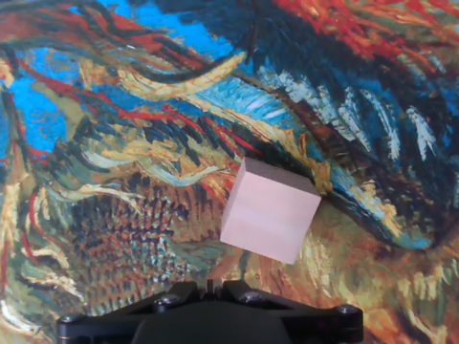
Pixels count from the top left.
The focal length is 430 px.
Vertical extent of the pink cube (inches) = 2
